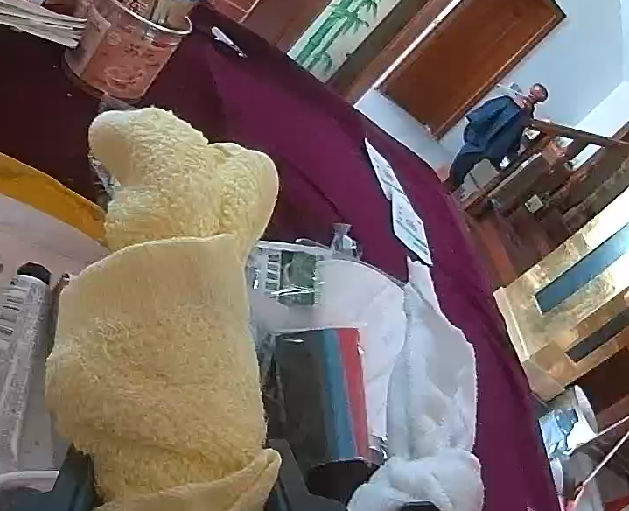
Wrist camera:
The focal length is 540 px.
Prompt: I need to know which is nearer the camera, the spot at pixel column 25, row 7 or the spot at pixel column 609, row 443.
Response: The nearer one is the spot at pixel column 25, row 7.

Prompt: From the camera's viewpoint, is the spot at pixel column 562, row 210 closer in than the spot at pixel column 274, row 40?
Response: no

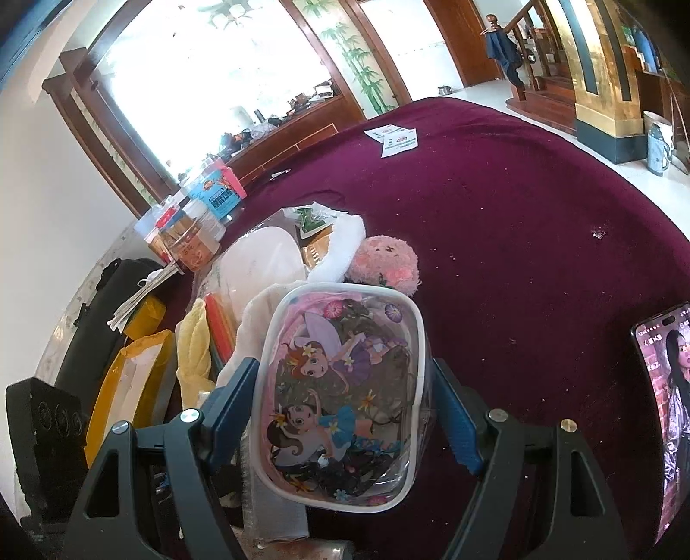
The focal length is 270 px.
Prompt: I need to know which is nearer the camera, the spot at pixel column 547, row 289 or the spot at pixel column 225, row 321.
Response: The nearer one is the spot at pixel column 547, row 289.

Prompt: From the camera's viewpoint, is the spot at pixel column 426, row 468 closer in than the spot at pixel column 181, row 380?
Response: yes

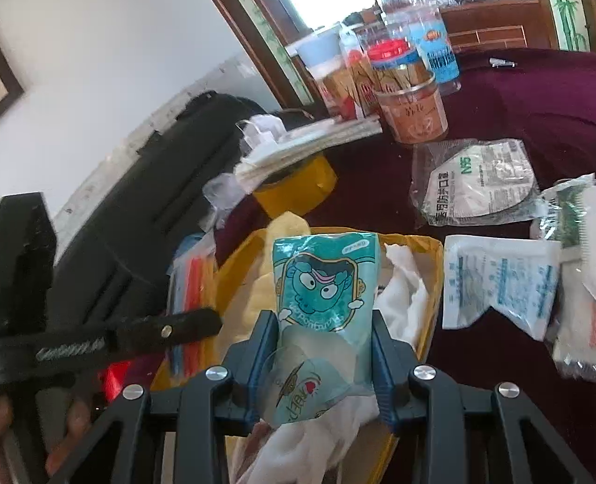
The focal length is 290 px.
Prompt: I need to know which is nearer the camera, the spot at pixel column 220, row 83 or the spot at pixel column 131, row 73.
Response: The nearer one is the spot at pixel column 131, row 73.

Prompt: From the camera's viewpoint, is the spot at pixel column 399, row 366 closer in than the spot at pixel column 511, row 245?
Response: yes

